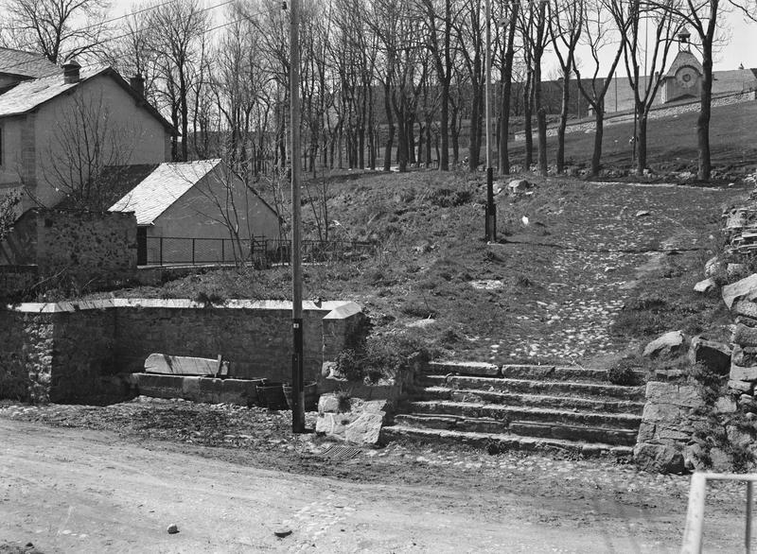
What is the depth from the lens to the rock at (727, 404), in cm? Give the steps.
Opposite edges: (714, 404), (736, 404)
True size across the view: about 32.8 cm
Apparent size = 736 - 714 = 22 px
Focal length: about 740 px
Depth = focal length * true size / apparent size = 740 * 32.8 / 22 = 1103.3 cm
